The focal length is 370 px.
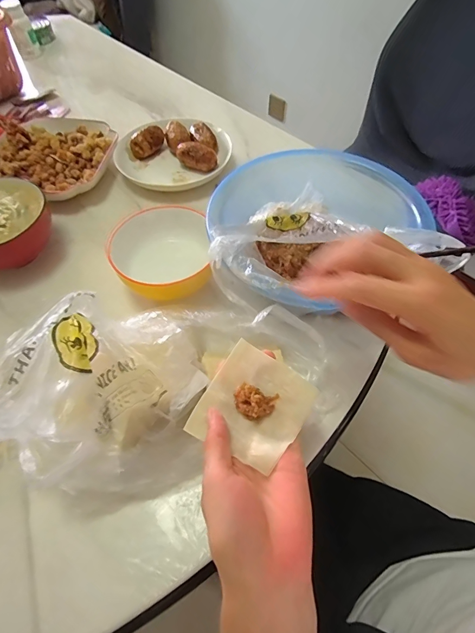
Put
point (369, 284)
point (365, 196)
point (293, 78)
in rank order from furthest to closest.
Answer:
point (293, 78)
point (365, 196)
point (369, 284)

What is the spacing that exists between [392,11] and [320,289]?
1356 millimetres

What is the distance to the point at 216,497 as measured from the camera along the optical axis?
23.1cm

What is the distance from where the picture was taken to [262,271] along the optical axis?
14.71 inches

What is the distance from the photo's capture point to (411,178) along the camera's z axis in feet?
3.787

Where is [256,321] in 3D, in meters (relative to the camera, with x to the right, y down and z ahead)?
(0.018, 0.004, 0.355)

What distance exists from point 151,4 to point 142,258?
192.6 centimetres

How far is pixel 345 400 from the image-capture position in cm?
37.0

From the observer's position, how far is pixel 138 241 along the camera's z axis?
43.8cm

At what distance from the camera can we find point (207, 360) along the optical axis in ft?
1.224

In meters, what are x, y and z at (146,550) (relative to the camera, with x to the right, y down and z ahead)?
(-0.075, 0.192, 0.304)

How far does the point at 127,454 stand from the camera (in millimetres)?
306

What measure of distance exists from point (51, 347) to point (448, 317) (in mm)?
278

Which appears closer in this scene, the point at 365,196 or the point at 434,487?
the point at 365,196

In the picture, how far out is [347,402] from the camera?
14.53 inches

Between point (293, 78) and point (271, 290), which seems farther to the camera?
point (293, 78)

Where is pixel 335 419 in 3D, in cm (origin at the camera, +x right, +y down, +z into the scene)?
(9.6, 10.0, 36.0)

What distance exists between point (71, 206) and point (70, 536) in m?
0.430

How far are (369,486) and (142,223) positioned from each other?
50.9 cm

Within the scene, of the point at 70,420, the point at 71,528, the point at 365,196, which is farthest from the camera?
the point at 365,196

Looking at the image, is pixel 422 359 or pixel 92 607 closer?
pixel 422 359

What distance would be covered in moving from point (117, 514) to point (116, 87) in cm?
77.1

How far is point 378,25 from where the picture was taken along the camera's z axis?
120.7cm
